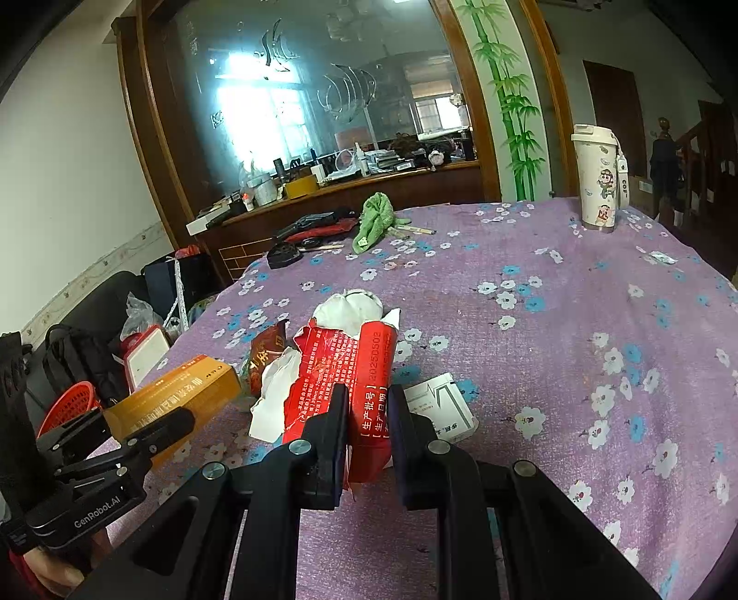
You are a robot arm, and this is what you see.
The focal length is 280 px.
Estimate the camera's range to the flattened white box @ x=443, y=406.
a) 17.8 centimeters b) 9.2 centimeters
a
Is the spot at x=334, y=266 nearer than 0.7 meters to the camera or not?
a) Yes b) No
a
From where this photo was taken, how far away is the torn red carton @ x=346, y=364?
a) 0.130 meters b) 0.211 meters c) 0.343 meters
a
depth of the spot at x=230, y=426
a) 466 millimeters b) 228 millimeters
b
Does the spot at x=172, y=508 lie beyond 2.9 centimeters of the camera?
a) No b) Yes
b
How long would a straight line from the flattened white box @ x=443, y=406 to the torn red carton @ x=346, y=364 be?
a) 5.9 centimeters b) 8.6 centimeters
b
